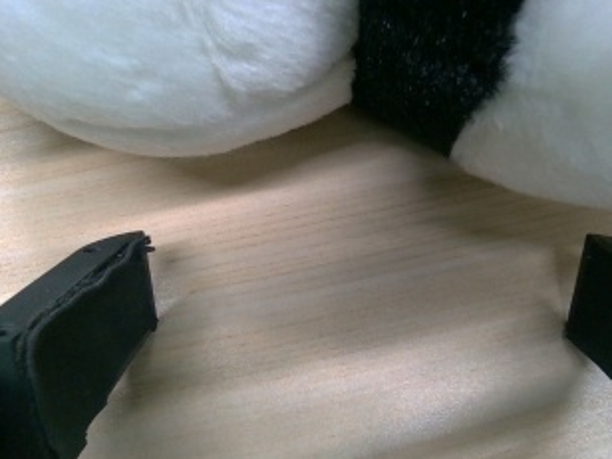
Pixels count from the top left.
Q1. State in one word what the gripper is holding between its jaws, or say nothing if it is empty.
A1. nothing

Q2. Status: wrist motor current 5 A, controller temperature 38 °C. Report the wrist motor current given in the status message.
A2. 5 A

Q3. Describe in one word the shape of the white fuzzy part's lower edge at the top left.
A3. curved

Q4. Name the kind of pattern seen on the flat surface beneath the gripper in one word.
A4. woodgrain

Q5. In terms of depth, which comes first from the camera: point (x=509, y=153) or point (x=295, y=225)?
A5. Point (x=509, y=153) is closer.

